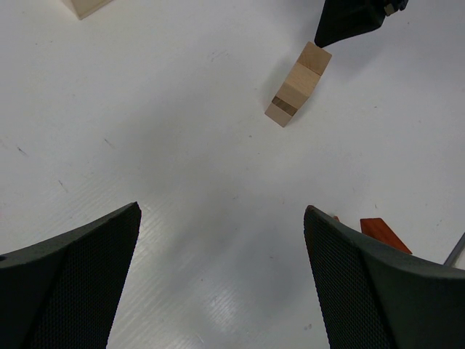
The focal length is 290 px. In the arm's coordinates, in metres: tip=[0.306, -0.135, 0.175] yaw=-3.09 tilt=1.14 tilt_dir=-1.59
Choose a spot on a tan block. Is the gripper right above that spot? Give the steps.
Tan block: at (314, 57)
Where the gripper would land: (203, 230)
Gap right in the picture ≈ 0.103 m
Gap up in the picture ≈ 0.174 m
Picture right, in the arm's axes = (cos(yaw), sin(yaw)) = (cos(-3.09), sin(-3.09)) = (-0.999, -0.052)
Picture up, in the arm's axes = (-sin(yaw), cos(yaw)) = (0.052, -0.999)
Move = gap right × picture right + gap up × picture up = 0.103 × (-0.999, -0.052) + 0.174 × (0.052, -0.999) = (-0.094, -0.179) m
New position = tip + move = (0.306, -0.135) + (-0.094, -0.179) = (0.212, -0.314) m
Distance to move = √((-0.094)² + (-0.179)²) = 0.202 m
Lined up (within 0.02 m)? 0.202 ≥ 0.02, so no
